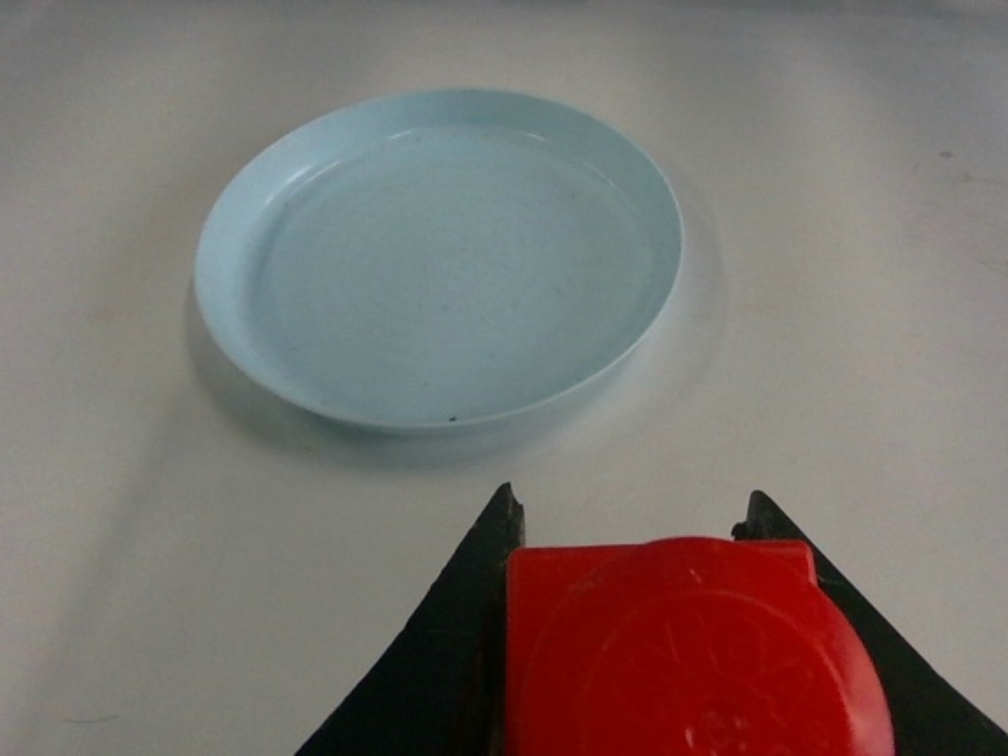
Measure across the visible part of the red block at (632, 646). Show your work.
Actual span ≈ 3.2 cm
Edge pixels: (506, 646), (863, 646)
Span in the image = 863 - 506 = 357 px
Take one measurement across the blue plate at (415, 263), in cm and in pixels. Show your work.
Actual span ≈ 18.3 cm
Edge pixels: (194, 294), (683, 227)
Span in the image = sqrt((683 - 194)^2 + (294 - 227)^2) = 494 px
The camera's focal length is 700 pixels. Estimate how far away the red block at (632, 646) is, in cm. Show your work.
Distance from the camera = focal length * actual span / span in the image = 700 * 3.2 / 357 = 6.3 cm
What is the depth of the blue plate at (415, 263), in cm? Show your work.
Distance from the camera = focal length * actual span / span in the image = 700 * 18.3 / 494 = 25.9 cm
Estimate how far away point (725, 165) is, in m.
0.331
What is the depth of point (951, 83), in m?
0.384
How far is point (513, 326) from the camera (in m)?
0.262
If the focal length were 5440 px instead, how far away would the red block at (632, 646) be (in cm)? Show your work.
Distance from the camera = focal length * actual span / span in the image = 5440 * 3.2 / 357 = 48.8 cm
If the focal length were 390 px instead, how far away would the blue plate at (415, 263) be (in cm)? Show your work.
Distance from the camera = focal length * actual span / span in the image = 390 * 18.3 / 494 = 14.4 cm
